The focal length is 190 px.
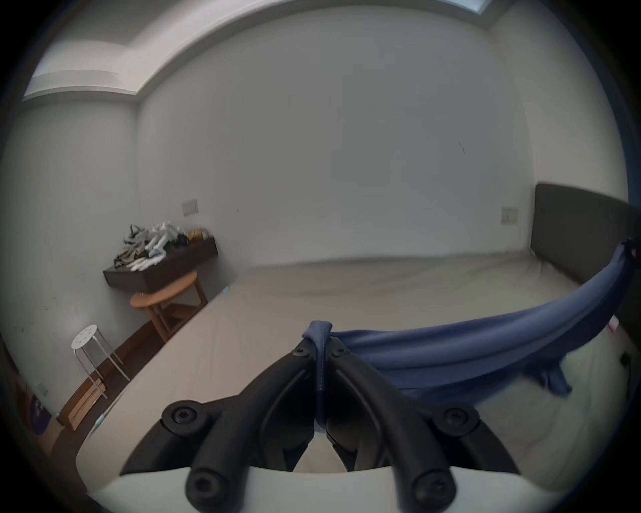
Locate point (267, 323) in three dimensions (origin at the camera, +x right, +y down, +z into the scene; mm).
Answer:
(-191, 239, 641)

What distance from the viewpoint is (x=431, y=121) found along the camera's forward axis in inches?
28.98

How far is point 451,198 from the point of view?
2.840 feet

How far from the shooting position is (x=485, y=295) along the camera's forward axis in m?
0.563

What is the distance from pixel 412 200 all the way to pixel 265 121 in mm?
948

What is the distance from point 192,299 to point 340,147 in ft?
5.472

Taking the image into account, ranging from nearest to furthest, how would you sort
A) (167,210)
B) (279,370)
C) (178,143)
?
(279,370) < (178,143) < (167,210)

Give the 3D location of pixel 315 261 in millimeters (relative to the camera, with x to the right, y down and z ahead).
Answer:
(-31, 26, 1140)

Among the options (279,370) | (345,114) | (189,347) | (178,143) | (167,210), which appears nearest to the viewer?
(279,370)

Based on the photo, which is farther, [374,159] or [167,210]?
[167,210]

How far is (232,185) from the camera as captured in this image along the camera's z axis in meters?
1.054

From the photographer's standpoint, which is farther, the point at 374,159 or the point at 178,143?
the point at 178,143

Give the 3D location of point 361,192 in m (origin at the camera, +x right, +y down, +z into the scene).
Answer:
(0.216, -0.344, 0.954)

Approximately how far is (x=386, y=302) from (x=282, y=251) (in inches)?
28.08

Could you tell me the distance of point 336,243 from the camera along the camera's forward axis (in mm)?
1077

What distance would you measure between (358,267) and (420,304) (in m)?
0.415

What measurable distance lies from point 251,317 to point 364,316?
42.6 cm

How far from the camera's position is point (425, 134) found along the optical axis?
2.539ft

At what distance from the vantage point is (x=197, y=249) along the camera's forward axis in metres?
1.050

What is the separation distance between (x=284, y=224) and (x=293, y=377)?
1066 mm

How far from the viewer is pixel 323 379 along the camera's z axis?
0.281 feet

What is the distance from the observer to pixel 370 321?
1.926 feet
